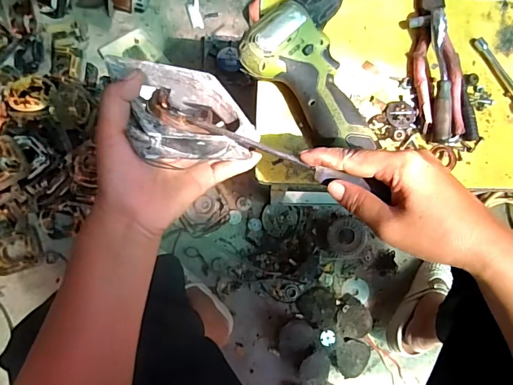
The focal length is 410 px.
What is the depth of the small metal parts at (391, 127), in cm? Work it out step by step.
Opposite edges: (378, 139), (413, 106)
True size ≈ 5.5 cm
Size in pixels = √((413 - 378)² + (139 - 106)²) = 48 px
Distance from the camera = focal length · true size / size in pixels = 410 · 5.5 / 48 = 47.0 cm
